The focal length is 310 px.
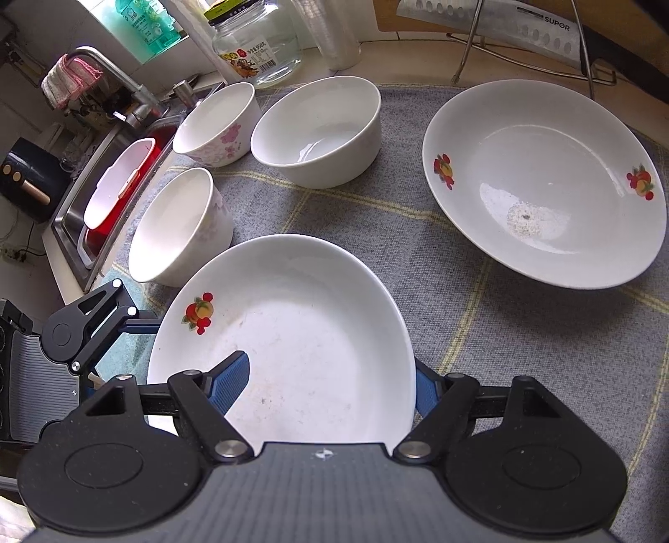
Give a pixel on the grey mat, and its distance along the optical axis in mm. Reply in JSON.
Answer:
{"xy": [376, 217], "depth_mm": 217}

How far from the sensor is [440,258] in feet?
0.615

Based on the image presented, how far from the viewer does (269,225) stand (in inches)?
10.16

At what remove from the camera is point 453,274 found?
0.590 ft

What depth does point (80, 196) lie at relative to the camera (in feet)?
2.329

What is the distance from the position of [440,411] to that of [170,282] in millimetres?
219

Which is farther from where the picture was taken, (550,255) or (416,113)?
(416,113)

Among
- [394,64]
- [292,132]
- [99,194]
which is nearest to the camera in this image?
[292,132]

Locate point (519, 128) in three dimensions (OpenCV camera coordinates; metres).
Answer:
(0.152, -0.123, 0.185)

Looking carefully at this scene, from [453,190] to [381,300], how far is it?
103 millimetres

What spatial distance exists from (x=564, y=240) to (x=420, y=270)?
3.94 inches

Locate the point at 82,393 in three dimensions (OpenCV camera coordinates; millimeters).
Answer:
(-166, 74, 157)

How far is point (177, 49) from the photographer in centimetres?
47.2

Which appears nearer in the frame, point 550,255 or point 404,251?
point 550,255

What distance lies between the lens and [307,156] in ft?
0.875

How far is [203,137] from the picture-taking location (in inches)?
12.82

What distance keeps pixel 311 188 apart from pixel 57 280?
60.3 cm

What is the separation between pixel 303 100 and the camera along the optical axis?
24.0cm
